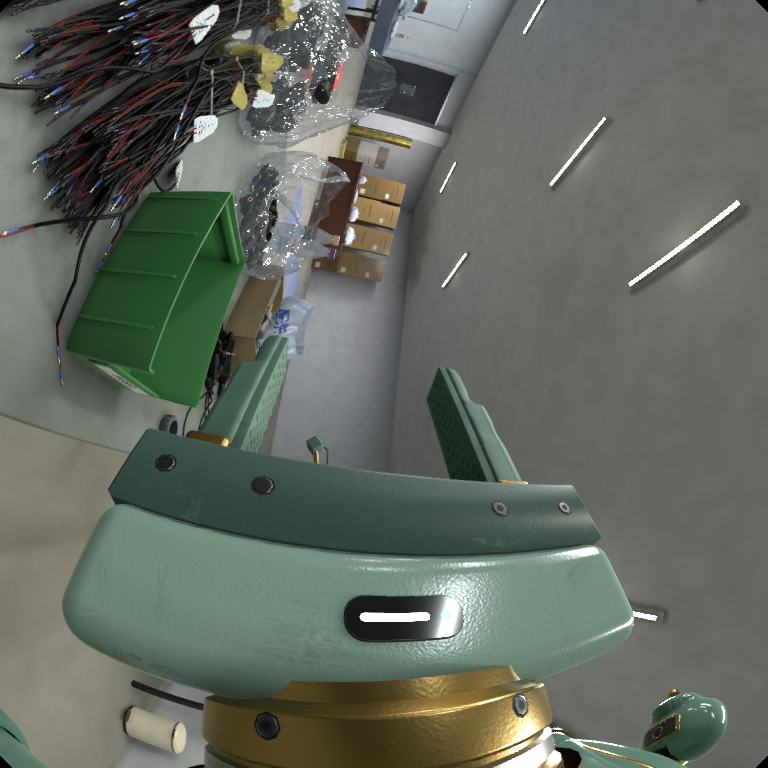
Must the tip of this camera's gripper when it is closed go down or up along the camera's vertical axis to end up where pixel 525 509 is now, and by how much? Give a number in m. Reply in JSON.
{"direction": "down", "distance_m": 0.036}

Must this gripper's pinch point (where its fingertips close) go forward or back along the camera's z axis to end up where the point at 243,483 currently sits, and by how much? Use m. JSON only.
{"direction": "back", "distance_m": 0.097}

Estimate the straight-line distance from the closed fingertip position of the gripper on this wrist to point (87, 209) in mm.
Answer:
325

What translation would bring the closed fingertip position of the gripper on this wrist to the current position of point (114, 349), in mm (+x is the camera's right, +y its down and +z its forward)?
(-241, -26, 74)

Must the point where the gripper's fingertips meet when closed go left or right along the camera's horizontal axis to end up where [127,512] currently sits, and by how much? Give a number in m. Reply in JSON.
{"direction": "left", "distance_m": 0.033}

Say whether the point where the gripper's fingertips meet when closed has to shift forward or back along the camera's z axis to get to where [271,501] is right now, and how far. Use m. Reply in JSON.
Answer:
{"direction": "back", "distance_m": 0.099}

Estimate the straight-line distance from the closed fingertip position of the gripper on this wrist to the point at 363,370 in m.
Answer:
9.169

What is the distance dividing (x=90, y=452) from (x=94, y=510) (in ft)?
0.988

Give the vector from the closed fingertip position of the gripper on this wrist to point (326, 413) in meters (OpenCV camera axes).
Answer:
(-1.557, 0.811, 8.509)

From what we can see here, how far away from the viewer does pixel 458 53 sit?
17.592ft

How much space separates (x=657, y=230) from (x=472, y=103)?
7.993m

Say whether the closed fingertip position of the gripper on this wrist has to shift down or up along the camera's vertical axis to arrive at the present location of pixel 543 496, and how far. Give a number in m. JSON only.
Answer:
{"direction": "down", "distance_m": 0.035}

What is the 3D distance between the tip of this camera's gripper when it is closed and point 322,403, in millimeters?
8745

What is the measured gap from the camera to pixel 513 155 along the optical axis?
4074 mm

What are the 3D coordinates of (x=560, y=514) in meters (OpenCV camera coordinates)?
(0.044, 0.032, 0.067)

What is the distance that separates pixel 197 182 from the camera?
39.8 cm

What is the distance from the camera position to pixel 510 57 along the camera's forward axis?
13.191ft

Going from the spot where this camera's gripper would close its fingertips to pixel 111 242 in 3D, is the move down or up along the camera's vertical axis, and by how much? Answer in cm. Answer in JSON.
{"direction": "up", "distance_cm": 13.9}

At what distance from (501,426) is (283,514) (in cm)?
394.5

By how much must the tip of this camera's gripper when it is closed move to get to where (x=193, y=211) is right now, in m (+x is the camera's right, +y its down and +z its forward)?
(-0.208, -0.191, 0.136)
